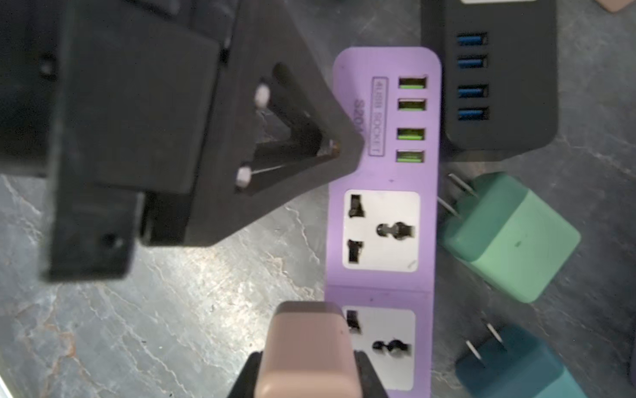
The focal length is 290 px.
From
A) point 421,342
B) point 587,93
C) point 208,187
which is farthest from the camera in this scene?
point 587,93

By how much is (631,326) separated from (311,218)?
0.175m

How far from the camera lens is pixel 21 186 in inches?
6.71

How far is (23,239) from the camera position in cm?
17.0

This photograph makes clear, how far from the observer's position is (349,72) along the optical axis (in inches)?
5.35

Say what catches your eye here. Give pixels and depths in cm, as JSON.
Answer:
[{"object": "purple strip", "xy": [379, 168], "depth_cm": 13.4}]

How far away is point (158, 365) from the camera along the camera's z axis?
0.543 feet

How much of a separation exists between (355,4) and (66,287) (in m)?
0.231

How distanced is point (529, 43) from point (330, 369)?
15.1cm

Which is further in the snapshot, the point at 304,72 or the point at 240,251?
the point at 240,251

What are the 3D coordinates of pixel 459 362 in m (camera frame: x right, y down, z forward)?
(0.076, 0.083, 0.160)

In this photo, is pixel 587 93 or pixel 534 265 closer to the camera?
pixel 534 265

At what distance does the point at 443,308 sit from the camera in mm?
162

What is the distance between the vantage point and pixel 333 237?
0.438 feet

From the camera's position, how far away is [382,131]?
0.442 feet

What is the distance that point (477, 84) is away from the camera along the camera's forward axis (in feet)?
0.442

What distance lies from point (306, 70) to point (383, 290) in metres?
0.093

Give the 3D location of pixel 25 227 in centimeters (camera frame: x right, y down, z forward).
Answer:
(-18.0, 1.6, 17.0)
